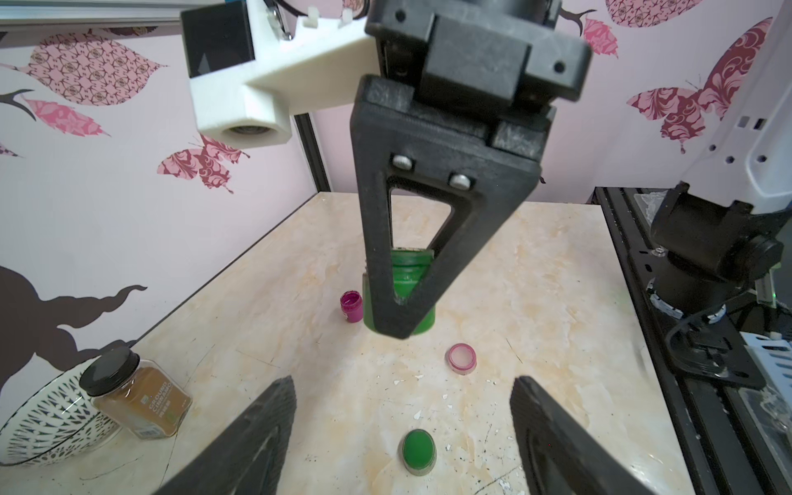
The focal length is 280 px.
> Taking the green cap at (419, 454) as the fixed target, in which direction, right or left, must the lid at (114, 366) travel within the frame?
right
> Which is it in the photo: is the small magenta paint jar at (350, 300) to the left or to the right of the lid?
right
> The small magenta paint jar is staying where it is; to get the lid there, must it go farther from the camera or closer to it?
farther
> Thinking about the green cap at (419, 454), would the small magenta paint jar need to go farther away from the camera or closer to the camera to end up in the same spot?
closer
